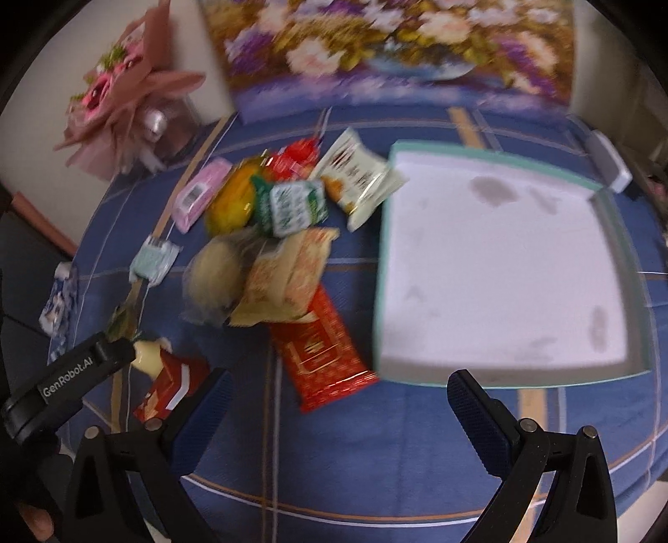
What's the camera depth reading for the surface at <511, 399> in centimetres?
The range from the camera to the surface at <511, 399> is 14.4cm.
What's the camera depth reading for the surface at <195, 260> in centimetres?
The range from the camera to the surface at <195, 260> is 18.7cm.
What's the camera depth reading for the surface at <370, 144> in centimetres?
The range from the camera to the surface at <370, 144> is 27.0cm.
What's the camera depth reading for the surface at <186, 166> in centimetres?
The range from the camera to the surface at <186, 166> is 34.6cm.
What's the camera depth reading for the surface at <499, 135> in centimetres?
The range from the camera to the surface at <499, 135> is 24.9cm.
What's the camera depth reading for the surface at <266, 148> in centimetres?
The range from the camera to the surface at <266, 148> is 30.9cm.
